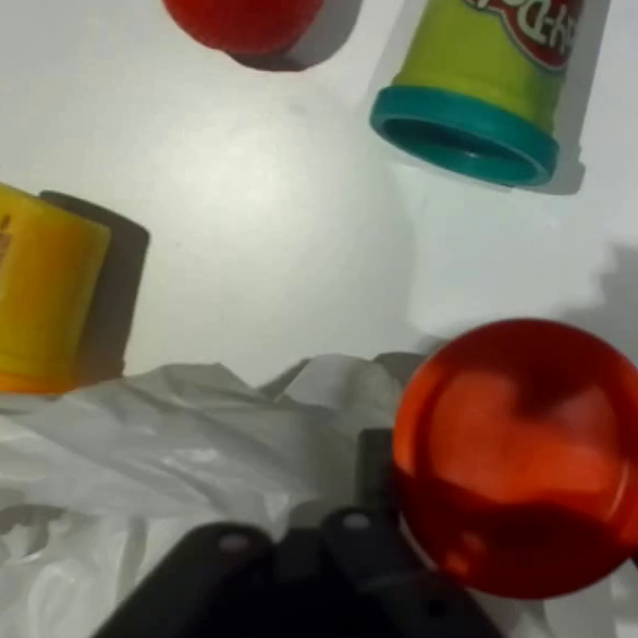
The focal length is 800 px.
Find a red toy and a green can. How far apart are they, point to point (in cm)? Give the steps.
Red toy: pixel (245, 12), depth ≈ 20.4 cm
Green can: pixel (468, 101), depth ≈ 19.0 cm
Offset in the image plane ≈ 6.2 cm
Depth offset = 20.4 - 19.0 = 1.4 cm
Straight-line distance = √(offset in the image plane² + depth offset²) = √(6.2² + 1.4²) = 6.4 cm
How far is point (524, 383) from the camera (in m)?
0.149
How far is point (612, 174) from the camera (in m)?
0.235
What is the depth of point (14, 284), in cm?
22.2
